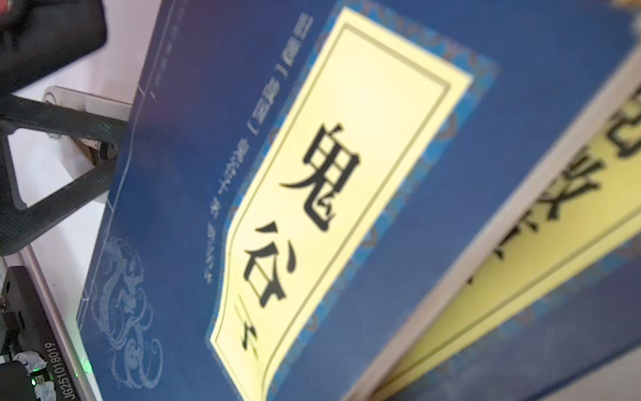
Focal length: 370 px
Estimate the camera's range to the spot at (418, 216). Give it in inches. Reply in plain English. The spot at (418, 216) is at a depth of 2.9 in.
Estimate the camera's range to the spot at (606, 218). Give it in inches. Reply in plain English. The spot at (606, 218) is at a depth of 2.8 in.
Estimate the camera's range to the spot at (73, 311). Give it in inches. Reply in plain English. The spot at (73, 311) is at a depth of 9.2 in.
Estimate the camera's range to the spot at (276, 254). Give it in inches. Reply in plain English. The spot at (276, 254) is at a depth of 3.8 in.
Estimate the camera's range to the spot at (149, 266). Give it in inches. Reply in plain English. The spot at (149, 266) is at a depth of 5.6 in.
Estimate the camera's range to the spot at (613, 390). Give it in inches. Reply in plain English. The spot at (613, 390) is at a depth of 3.4 in.
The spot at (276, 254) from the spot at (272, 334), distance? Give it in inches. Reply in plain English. The distance from the spot at (276, 254) to the spot at (272, 334) is 0.8 in.
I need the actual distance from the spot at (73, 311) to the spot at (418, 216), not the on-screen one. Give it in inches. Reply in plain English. The real-world distance between the spot at (73, 311) and the spot at (418, 216) is approximately 10.0 in.
